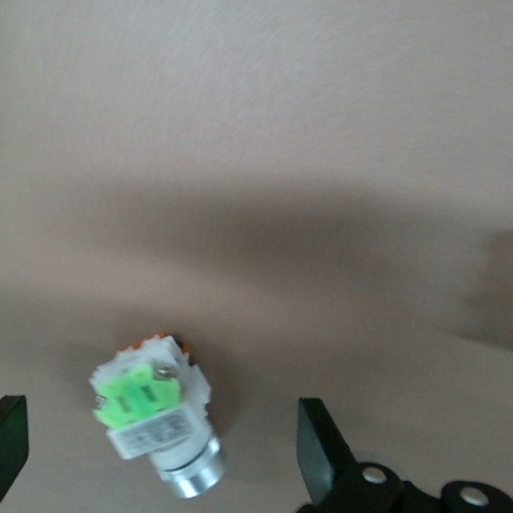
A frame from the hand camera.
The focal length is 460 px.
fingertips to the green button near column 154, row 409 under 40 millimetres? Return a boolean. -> true
